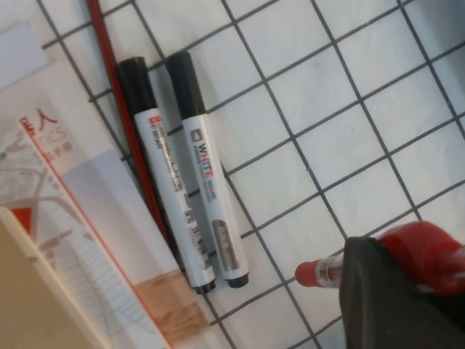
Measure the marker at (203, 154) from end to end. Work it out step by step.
Real size ≈ 14.1 cm
Edge pixels: (176, 54), (240, 287)
Size in the image = √((240 − 176)² + (287 − 54)²) = 242 px
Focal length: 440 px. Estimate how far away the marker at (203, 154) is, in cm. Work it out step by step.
Depth = focal length × real size / size in the image = 440 × 14.1 / 242 = 25.6 cm
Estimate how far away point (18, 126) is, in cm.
23.6
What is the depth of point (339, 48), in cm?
27.1
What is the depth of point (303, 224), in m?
0.276
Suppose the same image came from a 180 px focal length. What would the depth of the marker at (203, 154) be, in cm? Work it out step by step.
Depth = focal length × real size / size in the image = 180 × 14.1 / 242 = 10.5 cm
